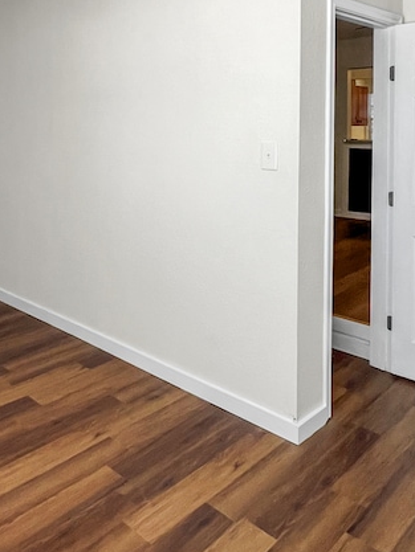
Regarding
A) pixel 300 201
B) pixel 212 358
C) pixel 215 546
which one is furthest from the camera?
pixel 212 358

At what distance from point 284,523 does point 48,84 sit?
3.19 metres

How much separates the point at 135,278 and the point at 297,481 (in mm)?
1527

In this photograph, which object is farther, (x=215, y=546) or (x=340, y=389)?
(x=340, y=389)

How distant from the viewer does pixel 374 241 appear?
3600mm

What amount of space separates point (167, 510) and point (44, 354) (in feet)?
5.73

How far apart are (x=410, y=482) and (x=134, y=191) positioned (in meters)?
2.07

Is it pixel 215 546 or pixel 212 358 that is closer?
pixel 215 546

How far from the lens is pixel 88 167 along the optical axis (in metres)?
3.83

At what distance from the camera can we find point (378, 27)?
10.6ft

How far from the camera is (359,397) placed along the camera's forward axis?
3417 mm

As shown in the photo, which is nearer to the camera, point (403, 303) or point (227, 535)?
point (227, 535)

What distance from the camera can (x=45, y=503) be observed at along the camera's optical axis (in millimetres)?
2466

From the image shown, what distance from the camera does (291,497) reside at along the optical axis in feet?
8.46

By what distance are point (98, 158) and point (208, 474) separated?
2069mm

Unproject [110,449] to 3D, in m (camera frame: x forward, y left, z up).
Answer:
(2.86, 0.47, -0.81)

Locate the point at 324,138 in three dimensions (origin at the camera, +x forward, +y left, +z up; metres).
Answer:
(2.86, -0.57, 0.69)

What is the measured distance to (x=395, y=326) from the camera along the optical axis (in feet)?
11.8

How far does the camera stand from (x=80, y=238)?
4.01 m

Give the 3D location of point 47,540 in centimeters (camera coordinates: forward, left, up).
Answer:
(227, 61, -97)

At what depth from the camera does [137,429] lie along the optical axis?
303 cm

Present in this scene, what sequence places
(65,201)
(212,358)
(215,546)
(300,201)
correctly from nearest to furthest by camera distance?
(215,546), (300,201), (212,358), (65,201)

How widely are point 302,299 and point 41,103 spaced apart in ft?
8.29
